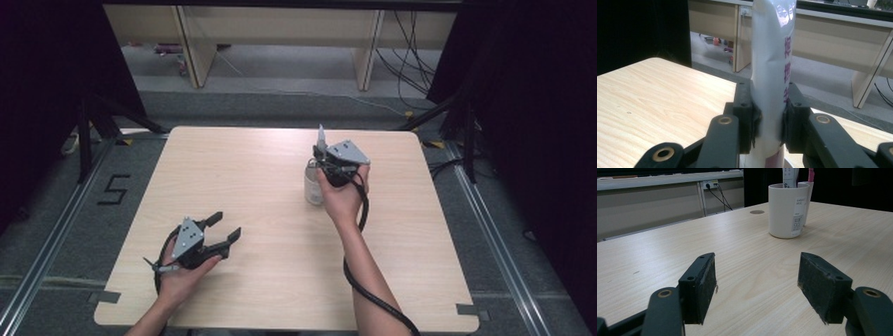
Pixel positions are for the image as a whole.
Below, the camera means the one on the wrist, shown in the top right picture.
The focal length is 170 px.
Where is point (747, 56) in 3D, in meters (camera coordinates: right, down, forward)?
(0.031, -0.293, 1.817)

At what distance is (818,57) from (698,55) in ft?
4.490

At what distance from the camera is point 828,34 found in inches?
49.56

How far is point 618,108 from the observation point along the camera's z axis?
33.1cm

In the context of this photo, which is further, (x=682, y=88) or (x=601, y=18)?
(x=601, y=18)

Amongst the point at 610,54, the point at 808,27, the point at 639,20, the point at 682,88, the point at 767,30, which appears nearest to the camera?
the point at 767,30

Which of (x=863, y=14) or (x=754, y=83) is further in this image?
(x=863, y=14)

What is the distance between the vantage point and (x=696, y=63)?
75.21 inches

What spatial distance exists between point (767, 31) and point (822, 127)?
4.3 cm

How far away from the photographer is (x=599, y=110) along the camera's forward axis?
32.4 centimetres

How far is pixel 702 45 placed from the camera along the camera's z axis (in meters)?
2.401

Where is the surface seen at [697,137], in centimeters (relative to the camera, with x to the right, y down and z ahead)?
(-7.7, 8.8, 28.4)

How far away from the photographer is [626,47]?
1144 mm

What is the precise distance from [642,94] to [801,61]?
207.3 centimetres

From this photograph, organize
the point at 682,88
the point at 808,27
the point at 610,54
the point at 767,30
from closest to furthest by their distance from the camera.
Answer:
1. the point at 767,30
2. the point at 682,88
3. the point at 610,54
4. the point at 808,27

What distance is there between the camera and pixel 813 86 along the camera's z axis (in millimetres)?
1683

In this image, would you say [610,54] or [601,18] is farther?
[610,54]

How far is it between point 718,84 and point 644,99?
16.2 cm

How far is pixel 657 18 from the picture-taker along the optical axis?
47.70 inches

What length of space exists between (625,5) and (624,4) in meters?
0.010

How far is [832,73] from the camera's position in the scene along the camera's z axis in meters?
1.963

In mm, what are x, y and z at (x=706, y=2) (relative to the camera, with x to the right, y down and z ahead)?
(-353, -754, 1580)

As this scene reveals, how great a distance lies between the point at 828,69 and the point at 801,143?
2.191 metres
